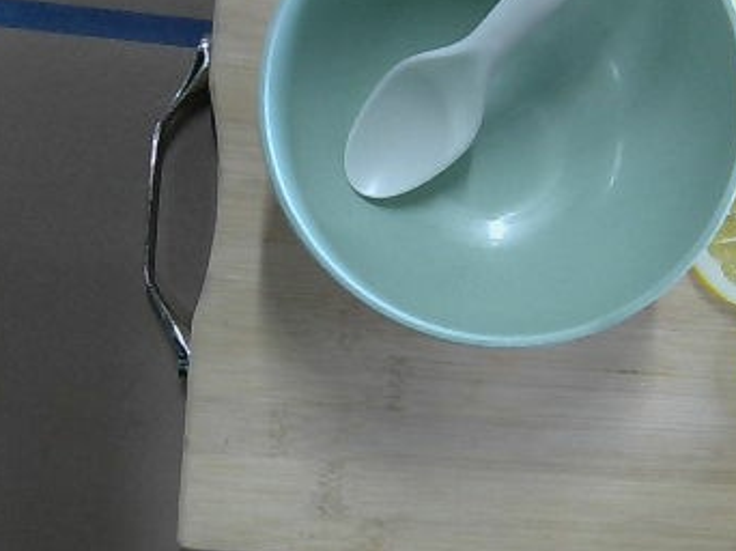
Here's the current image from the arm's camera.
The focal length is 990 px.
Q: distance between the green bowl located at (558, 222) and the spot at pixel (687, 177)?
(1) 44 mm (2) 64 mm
(1) 44 mm
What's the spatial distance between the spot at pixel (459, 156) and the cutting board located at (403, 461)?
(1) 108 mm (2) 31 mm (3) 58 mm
(1) 108 mm
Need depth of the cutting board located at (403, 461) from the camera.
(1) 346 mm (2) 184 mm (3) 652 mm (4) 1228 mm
(1) 346 mm
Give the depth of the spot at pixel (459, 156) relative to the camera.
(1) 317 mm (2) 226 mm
(1) 317 mm
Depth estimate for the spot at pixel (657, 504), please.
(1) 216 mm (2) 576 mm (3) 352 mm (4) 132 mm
(3) 352 mm
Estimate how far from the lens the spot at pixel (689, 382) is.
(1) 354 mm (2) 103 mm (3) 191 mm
(1) 354 mm
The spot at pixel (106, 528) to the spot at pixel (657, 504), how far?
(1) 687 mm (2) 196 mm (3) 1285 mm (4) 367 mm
(2) 196 mm
